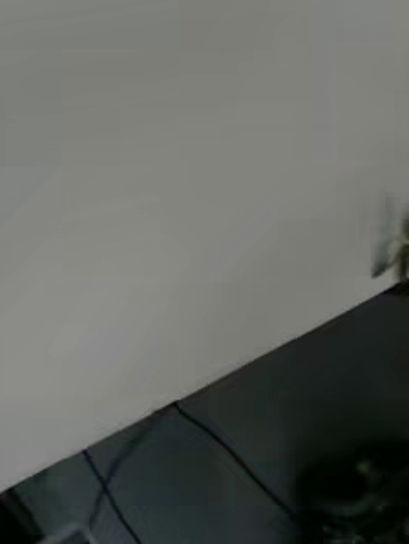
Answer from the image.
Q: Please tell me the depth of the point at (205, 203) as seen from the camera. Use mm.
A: About 547 millimeters.
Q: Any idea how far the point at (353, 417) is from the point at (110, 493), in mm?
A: About 1063 millimeters.
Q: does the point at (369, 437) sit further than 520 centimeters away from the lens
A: No.
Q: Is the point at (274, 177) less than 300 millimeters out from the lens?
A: No.
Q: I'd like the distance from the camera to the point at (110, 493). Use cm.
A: About 176.4 centimeters.
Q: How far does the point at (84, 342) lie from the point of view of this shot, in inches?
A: About 19.6 inches.
